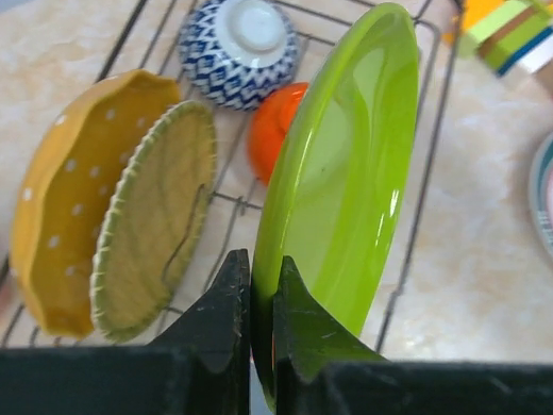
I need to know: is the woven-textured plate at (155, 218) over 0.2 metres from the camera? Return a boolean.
True
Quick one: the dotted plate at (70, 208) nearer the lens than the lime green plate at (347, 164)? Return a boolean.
False
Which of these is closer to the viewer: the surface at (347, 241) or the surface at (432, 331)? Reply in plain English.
Pretty sure it's the surface at (347, 241).
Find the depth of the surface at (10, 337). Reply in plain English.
The camera is 0.389 metres from the surface at (10, 337).
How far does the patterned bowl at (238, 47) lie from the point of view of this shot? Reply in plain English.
I'd say 0.393 metres.
